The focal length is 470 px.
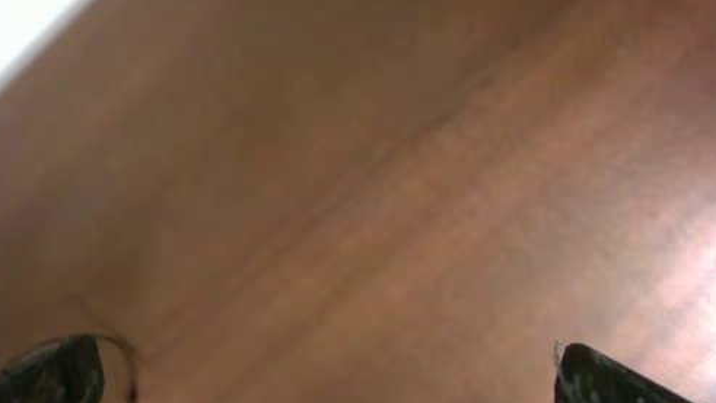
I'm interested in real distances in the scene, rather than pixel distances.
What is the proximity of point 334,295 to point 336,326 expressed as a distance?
27 millimetres

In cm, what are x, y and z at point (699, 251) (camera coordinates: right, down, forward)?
(27.6, 4.1, 39.7)

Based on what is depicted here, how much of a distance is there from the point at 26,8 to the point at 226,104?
0.27 metres

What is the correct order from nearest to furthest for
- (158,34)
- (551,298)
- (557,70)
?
(551,298) < (557,70) < (158,34)

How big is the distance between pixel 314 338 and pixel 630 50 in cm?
38.7

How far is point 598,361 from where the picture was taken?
0.279 feet

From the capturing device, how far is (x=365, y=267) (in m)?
0.44

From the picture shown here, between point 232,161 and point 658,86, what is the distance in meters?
0.40

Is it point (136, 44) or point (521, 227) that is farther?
point (136, 44)

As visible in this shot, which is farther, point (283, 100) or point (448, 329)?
point (283, 100)

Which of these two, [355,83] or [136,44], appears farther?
[136,44]

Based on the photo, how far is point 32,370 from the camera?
0.240 feet

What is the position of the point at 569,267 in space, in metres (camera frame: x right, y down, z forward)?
(0.178, 0.056, 0.409)

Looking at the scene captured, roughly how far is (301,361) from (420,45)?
0.32 m

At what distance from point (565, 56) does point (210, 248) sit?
0.38 m

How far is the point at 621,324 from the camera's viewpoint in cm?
39.6

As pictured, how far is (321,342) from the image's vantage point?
43.1 centimetres

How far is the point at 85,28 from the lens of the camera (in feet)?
1.77

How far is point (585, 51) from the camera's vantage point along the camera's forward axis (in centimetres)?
44.0

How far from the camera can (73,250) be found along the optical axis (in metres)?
0.49

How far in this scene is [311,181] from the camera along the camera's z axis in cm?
45.9

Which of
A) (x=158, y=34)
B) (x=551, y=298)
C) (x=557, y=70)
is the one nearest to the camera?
(x=551, y=298)

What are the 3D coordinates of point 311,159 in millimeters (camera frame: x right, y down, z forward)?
(-46, -41, 463)
